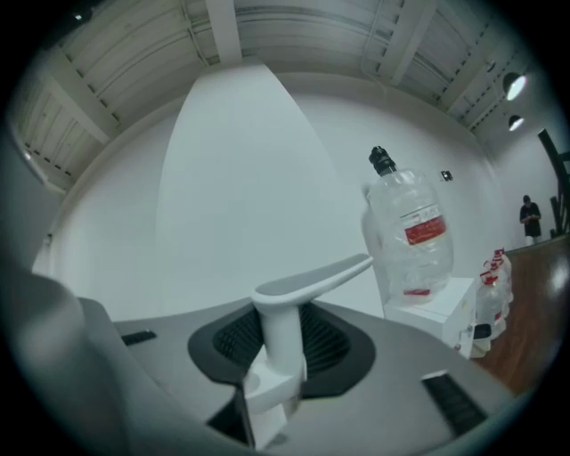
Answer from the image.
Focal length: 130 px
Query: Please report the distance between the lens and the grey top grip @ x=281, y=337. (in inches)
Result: 2.8 inches
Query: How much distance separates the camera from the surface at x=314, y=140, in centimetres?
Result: 37.3 centimetres
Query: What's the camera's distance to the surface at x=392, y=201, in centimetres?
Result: 39.1 centimetres
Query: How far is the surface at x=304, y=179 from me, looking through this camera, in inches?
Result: 13.0 inches
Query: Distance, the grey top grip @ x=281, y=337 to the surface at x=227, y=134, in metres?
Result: 0.522 metres
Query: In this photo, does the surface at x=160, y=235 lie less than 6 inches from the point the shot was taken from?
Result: no
